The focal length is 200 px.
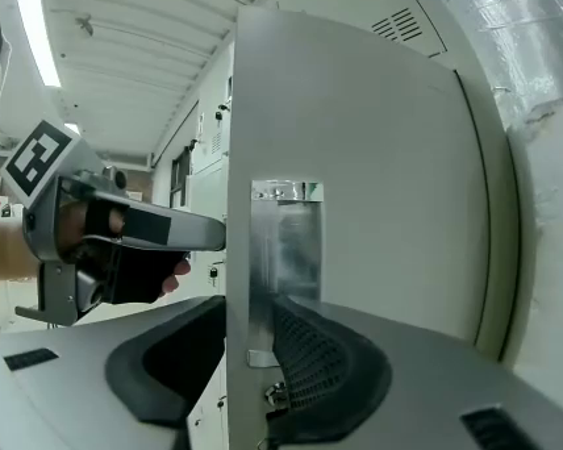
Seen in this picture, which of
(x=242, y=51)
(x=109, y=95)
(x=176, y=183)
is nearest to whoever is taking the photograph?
(x=242, y=51)

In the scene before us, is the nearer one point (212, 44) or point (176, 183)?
point (212, 44)

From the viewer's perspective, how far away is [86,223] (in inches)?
4.07

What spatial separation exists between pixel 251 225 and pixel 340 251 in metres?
0.054

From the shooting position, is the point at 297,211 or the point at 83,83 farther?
the point at 83,83

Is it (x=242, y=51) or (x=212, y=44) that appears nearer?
(x=242, y=51)

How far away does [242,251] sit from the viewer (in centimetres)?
10.9

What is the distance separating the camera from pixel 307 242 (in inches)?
4.51

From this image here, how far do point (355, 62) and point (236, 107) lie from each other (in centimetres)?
9.4

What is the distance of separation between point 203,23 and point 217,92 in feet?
4.564

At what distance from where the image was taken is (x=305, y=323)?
0.082 m

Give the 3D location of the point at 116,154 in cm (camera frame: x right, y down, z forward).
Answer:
(-393.3, -160.9, 358.6)

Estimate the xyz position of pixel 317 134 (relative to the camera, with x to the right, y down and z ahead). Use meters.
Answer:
(0.023, -0.053, 0.112)

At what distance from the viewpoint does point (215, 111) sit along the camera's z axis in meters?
0.634

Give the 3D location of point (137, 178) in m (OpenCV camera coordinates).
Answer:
(-3.519, -1.081, 4.014)

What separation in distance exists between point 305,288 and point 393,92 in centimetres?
14.4

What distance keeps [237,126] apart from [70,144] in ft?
0.390

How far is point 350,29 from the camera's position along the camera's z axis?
0.110 metres

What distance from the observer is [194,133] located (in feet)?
9.182

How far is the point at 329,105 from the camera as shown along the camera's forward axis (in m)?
0.111

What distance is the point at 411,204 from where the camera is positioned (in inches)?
4.82

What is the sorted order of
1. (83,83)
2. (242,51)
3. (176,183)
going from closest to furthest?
(242,51), (83,83), (176,183)

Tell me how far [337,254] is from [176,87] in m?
2.873
